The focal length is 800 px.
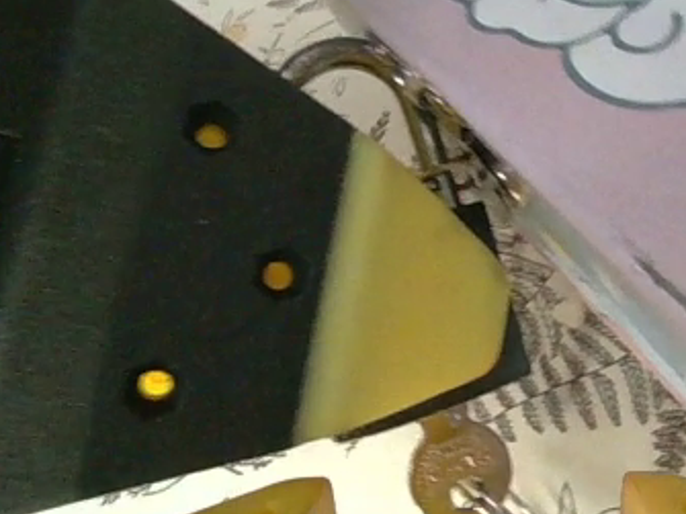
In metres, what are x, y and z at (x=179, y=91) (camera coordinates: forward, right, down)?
(0.087, -0.017, -0.018)

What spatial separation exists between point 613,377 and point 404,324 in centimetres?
6.8

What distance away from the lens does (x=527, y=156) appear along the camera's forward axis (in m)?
0.080

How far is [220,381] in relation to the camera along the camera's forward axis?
8.7 centimetres

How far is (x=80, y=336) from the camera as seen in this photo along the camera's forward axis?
0.084 m

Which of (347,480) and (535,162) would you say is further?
(347,480)

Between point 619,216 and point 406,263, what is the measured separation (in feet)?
0.100

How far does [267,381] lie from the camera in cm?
8.8

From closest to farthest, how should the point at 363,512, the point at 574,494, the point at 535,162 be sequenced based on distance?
the point at 535,162 < the point at 574,494 < the point at 363,512

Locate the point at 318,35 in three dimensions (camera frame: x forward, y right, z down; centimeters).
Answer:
(25.4, -0.7, -7.0)

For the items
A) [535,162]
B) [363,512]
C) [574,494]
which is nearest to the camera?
[535,162]

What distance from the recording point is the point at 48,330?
0.084 metres

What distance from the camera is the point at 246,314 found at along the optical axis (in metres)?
0.088

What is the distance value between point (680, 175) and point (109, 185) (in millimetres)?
56

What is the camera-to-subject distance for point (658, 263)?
6.7 cm

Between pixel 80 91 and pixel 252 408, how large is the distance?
3.7 centimetres

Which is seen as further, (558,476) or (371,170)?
(558,476)

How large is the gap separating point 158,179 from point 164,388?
2.1 centimetres

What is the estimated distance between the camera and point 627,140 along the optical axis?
73mm

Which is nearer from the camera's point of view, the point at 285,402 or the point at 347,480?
the point at 285,402

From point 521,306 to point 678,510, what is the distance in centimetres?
9.0

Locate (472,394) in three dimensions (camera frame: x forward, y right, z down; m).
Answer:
(0.116, 0.019, 0.020)

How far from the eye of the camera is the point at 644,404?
141mm
